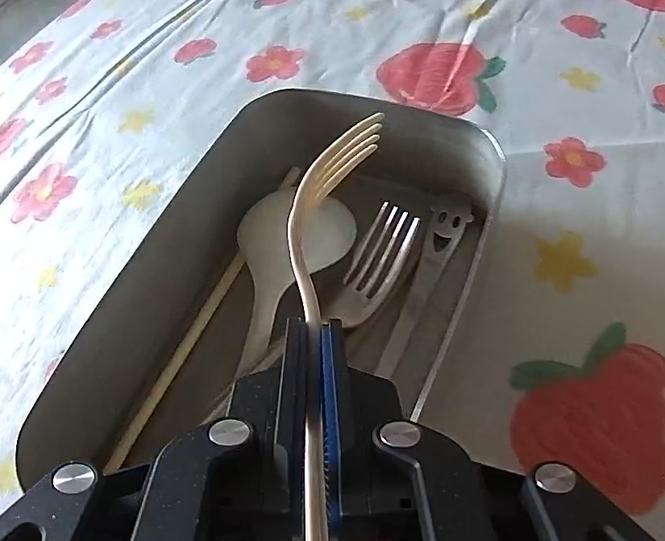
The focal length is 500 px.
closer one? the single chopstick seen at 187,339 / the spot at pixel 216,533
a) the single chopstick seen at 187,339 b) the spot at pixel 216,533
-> b
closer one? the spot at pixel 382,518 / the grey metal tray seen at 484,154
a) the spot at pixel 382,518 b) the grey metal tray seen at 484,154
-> a
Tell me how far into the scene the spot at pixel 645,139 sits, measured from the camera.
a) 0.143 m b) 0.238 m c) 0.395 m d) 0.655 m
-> b
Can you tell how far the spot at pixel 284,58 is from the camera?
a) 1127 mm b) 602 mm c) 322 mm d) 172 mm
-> c
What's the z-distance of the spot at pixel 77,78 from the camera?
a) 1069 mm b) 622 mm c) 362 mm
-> c
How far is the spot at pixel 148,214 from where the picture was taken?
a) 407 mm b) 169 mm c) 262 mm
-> c
